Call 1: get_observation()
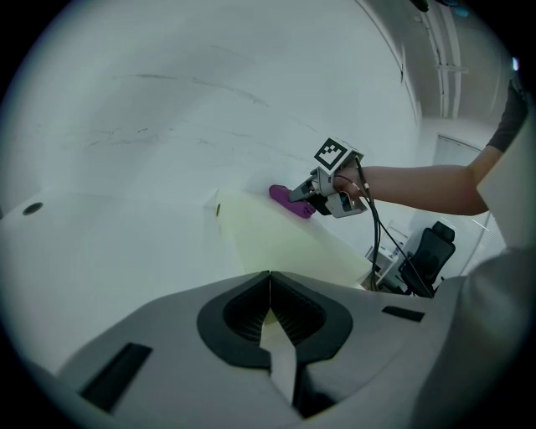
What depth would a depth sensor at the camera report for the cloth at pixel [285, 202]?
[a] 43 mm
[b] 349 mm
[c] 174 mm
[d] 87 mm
[b]
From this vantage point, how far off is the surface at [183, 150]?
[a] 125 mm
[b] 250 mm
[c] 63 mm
[b]
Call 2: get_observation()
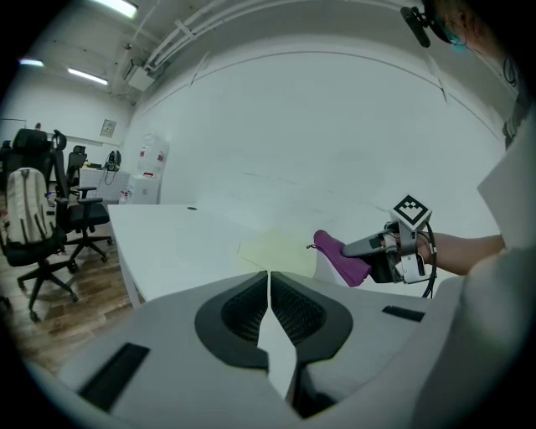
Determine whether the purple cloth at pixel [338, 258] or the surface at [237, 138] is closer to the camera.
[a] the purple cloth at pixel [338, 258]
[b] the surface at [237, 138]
[a]
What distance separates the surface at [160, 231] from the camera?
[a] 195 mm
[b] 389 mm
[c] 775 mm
[b]
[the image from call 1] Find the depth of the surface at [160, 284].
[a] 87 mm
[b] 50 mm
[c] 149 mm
[c]
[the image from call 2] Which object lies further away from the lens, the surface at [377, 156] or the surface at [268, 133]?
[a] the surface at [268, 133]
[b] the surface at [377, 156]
[a]
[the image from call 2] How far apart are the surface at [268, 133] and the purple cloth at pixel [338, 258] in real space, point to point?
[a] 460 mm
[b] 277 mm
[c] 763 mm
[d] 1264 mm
[c]
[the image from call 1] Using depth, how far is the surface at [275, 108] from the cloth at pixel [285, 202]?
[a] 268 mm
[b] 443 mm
[a]
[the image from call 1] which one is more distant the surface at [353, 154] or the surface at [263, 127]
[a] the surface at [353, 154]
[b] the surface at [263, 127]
[b]
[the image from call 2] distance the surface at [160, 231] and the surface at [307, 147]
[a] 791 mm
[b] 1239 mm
[a]
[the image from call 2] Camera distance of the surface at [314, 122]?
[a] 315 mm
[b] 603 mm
[b]
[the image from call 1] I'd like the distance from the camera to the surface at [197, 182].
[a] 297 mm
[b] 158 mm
[a]
